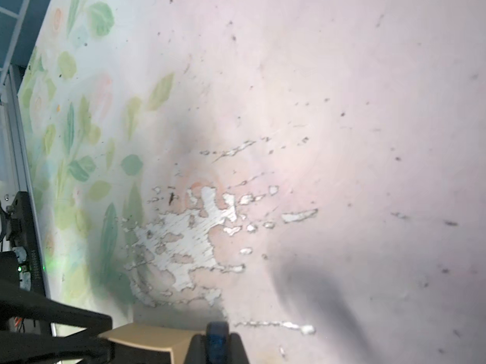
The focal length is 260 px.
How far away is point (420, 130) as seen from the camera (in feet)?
0.322

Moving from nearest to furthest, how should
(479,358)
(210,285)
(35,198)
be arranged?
(479,358), (210,285), (35,198)

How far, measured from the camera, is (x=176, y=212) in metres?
0.157

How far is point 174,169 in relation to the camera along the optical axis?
161 mm

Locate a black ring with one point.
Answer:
(217, 351)

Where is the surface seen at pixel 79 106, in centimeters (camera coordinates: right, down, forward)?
(-15.9, -6.8, 23.7)

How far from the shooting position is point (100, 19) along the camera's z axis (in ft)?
0.726

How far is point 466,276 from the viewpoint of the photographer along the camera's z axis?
8.9 cm

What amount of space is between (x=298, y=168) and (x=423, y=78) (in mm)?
50

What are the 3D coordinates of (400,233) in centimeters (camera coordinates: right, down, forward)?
(5.4, 1.7, 9.9)

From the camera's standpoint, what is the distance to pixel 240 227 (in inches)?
5.22

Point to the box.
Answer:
(145,343)

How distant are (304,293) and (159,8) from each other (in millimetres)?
187

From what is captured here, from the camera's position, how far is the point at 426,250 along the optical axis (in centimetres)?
9.5

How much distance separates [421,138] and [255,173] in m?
0.064

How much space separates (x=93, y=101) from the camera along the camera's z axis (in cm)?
22.2

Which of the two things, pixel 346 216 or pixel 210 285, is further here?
pixel 210 285

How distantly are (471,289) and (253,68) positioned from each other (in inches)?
4.55
